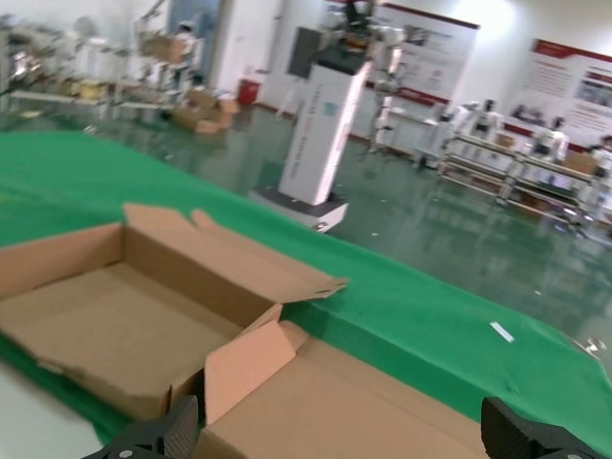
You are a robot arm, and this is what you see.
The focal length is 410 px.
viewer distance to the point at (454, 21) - 5.6 m
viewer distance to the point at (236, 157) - 4.2 m
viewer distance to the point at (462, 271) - 3.1 m
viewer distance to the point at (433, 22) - 5.7 m
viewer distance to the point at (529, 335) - 0.6 m
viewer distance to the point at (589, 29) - 5.3 m
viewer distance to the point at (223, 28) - 5.7 m
